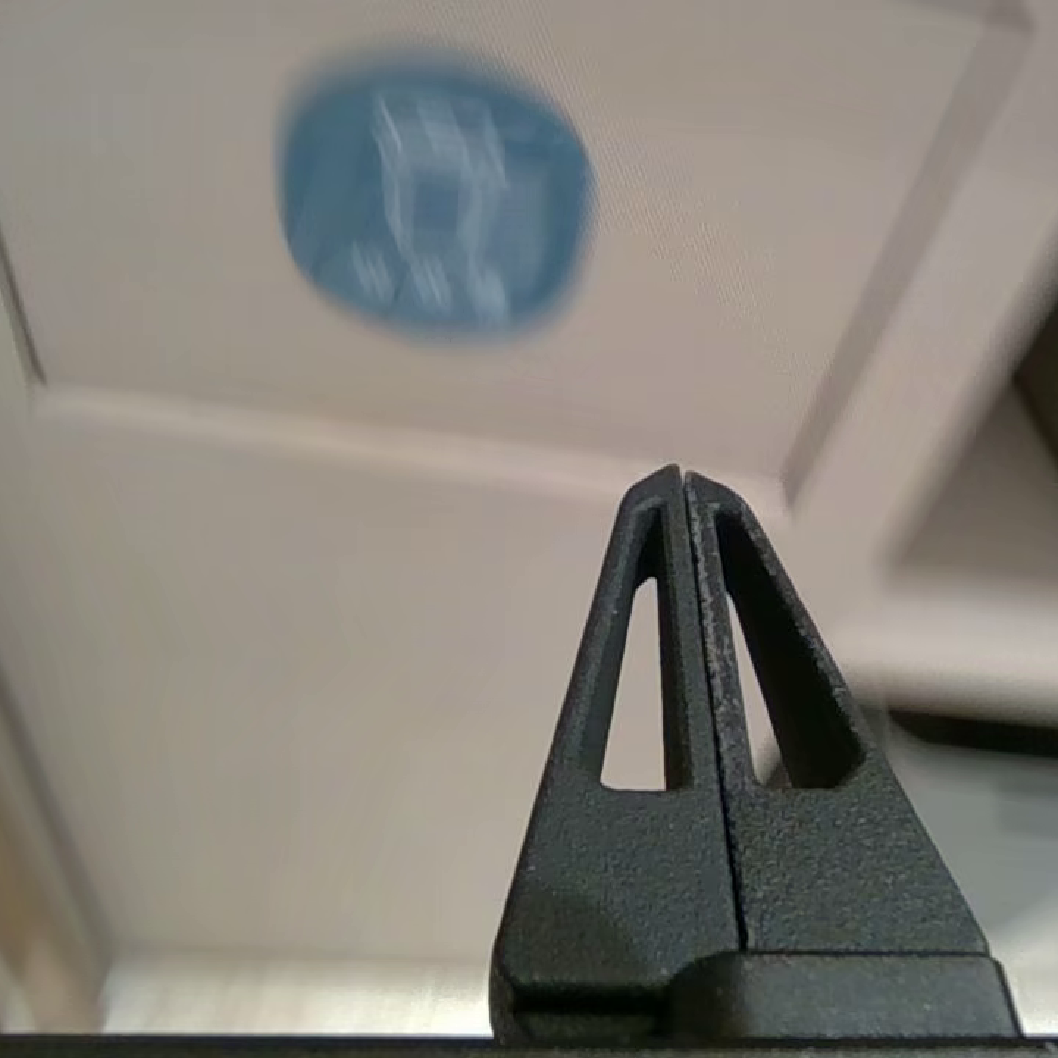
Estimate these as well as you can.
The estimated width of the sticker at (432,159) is 3.8 inches.
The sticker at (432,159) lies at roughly 11.8 inches from the camera.
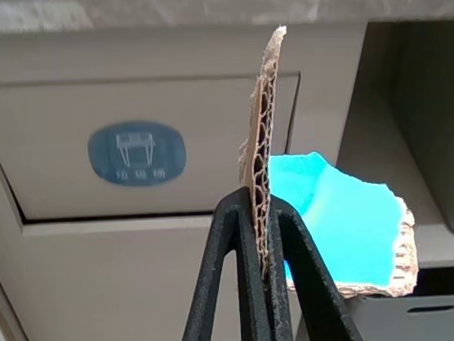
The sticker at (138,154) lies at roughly 21.8 inches from the camera.
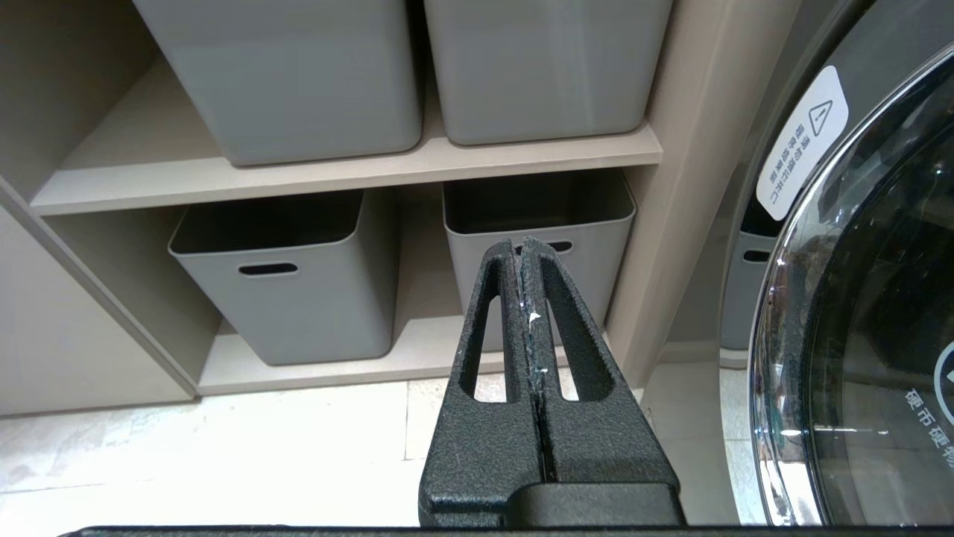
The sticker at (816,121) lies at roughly 11.7 inches from the camera.
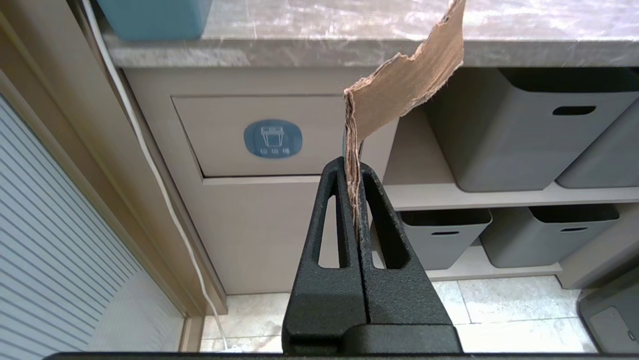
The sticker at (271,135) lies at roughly 21.9 inches from the camera.
